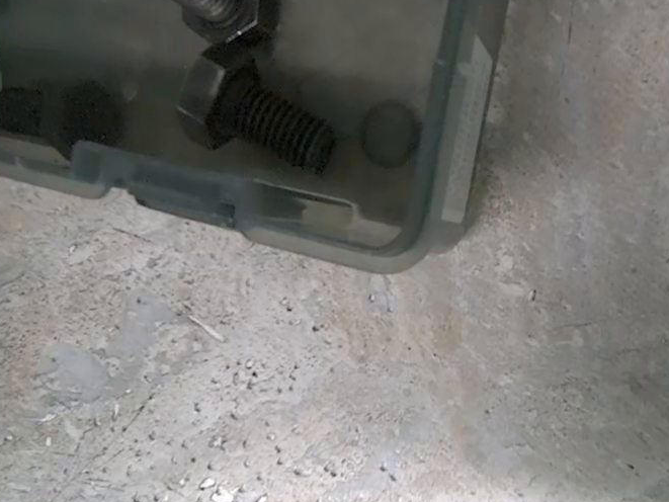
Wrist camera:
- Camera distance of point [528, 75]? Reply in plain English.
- It's about 16.1 cm away.
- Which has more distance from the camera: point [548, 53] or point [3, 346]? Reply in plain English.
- Point [3, 346].
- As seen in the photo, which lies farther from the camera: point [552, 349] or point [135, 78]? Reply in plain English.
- Looks like point [135, 78].
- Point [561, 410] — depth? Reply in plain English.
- Depth: 15.5 cm.
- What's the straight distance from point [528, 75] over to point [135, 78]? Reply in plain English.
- Approximately 10.8 cm.
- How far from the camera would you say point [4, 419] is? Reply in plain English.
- Somewhere near 22.2 cm.
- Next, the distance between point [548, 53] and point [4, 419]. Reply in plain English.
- ~18.3 cm
